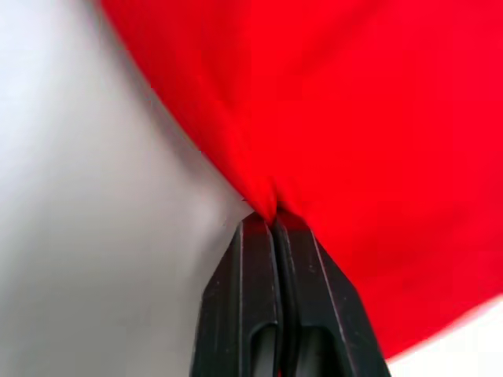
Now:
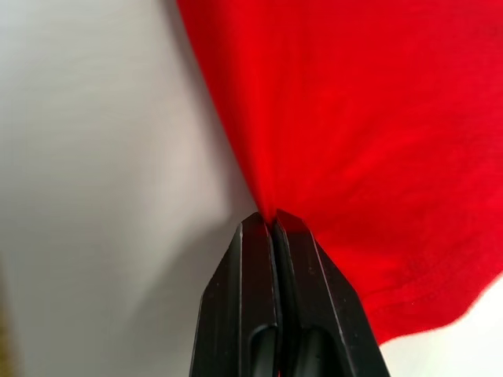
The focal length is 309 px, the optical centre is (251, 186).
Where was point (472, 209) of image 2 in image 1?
[408, 312]
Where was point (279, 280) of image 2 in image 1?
on the gripper
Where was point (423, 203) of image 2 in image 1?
hidden
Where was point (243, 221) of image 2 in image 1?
on the gripper
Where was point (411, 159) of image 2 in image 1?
hidden
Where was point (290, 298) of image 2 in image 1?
on the gripper
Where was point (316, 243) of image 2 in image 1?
on the gripper
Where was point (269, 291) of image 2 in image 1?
on the gripper
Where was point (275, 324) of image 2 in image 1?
on the gripper
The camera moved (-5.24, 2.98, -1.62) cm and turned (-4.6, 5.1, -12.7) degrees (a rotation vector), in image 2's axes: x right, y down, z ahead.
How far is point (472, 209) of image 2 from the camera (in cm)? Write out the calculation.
Same point in image 1: (408, 312)
Lens distortion: small
Without the rotation = (408, 312) rotated by (4.6, -5.1, 12.7) degrees = (344, 306)
Shift in x = 344 - 472 = -128 px
Pixels from centre = 344 - 251 = 93 px
Depth = (focal length × move right - pixels from centre × move ahead) / shift = (309 × (-5.24) - 93 × (-1.62)) / (-128) = (-1619.16 - (-150.66)) / (-128) = -1468.5 / (-128) = 11.5 cm
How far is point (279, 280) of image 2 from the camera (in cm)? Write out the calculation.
Same point in image 1: it moves with the camera, so can't triangulate
Estimated depth ≈ 7.0 cm
